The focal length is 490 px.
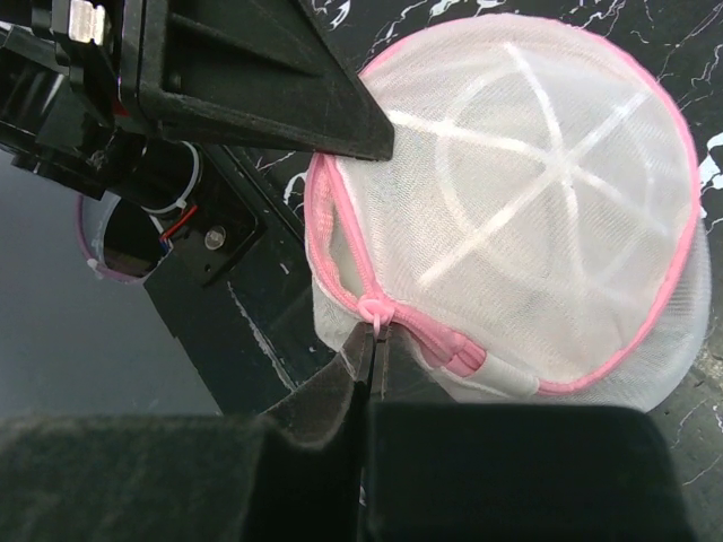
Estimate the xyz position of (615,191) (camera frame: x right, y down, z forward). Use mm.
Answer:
(86, -27, 159)

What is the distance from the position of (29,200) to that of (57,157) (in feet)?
0.93

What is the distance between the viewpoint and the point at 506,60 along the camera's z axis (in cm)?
17.1

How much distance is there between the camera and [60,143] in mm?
302

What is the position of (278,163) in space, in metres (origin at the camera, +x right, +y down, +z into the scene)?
(-0.063, -0.084, 0.387)

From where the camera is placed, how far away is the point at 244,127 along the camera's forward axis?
14.9cm

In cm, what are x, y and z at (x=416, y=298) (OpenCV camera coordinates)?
(1.7, 0.8, 14.8)

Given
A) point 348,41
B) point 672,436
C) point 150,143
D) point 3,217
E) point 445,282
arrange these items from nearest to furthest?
point 445,282
point 672,436
point 150,143
point 348,41
point 3,217

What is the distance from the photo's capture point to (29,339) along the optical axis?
0.47 meters

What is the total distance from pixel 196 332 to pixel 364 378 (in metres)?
0.31

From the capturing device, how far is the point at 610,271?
0.518 ft

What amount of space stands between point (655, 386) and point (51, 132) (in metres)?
0.34

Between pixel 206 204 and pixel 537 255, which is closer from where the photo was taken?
pixel 537 255

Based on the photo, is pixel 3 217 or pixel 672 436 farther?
pixel 3 217

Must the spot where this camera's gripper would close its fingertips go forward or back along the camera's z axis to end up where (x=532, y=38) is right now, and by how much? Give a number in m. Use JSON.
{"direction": "forward", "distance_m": 0.026}

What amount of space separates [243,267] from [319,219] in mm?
230

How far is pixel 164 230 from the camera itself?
1.357 ft

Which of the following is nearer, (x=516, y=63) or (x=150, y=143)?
(x=516, y=63)

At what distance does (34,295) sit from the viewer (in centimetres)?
48.6

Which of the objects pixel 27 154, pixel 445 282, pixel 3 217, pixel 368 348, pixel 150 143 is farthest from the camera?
pixel 3 217

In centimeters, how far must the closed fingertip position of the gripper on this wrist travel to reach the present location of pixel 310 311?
19.5

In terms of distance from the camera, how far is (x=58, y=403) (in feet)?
1.41

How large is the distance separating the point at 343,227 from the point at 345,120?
3.7 centimetres

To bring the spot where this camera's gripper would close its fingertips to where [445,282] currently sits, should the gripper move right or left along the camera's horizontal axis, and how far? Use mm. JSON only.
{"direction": "right", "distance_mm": 21}

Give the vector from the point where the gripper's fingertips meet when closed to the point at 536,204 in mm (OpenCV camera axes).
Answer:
(53, -41, 9)

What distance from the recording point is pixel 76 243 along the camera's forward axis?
477 millimetres
